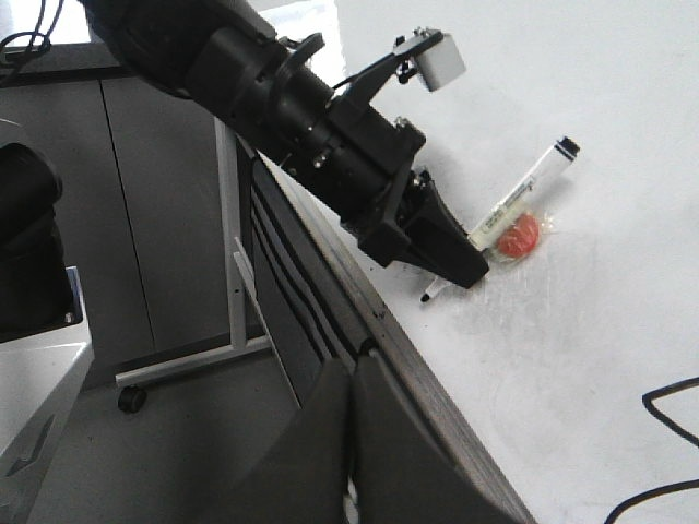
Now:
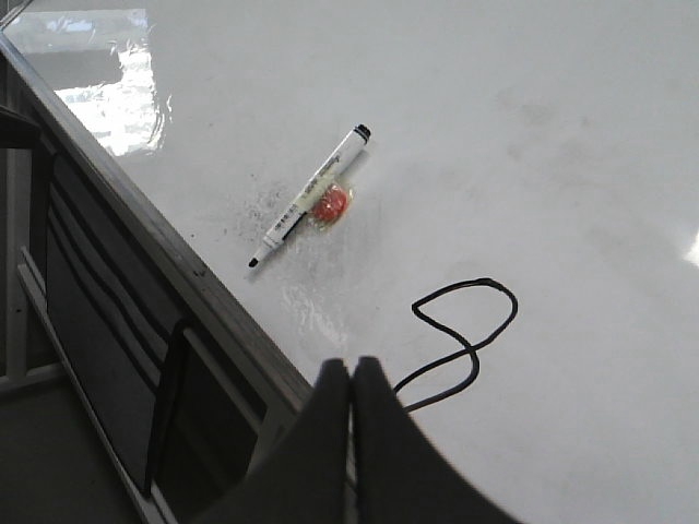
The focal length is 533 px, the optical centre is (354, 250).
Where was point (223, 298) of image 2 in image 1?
[403, 348]
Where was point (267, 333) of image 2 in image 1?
[452, 398]
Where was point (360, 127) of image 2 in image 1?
[565, 141]
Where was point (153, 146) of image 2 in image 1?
hidden
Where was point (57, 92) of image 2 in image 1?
hidden
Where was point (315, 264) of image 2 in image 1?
[508, 320]
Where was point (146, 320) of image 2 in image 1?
[335, 332]
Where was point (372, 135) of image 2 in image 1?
[582, 152]
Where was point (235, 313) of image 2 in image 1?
[416, 369]
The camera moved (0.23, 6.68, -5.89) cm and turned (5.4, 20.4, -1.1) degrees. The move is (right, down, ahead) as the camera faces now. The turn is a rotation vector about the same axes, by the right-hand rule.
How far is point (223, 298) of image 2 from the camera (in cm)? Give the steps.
Same point in image 1: (403, 348)
Lens distortion: small
Without the rotation = (403, 348) rotated by (-5.4, -20.4, 1.1) degrees = (206, 405)
Shift in y = 405 - 298 = 107 px
Pixels from centre = 405 - 250 = 155 px
Depth = (focal length * move down - pixels from centre * move ahead) / shift = (533 * 6.68 - 155 * (-5.89)) / 107 = (3560.44 - (-912.95)) / 107 = 4473.39 / 107 = 41.8 cm
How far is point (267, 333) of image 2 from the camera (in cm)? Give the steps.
Same point in image 1: (452, 398)
Lens distortion: small
Without the rotation = (452, 398) rotated by (-5.4, -20.4, 1.1) degrees = (257, 454)
Shift in y = 454 - 333 = 121 px
Pixels from centre = 454 - 250 = 204 px
Depth = (focal length * move down - pixels from centre * move ahead) / shift = (533 * 6.68 - 204 * (-5.89)) / 121 = (3560.44 - (-1201.56)) / 121 = 4762 / 121 = 39.4 cm
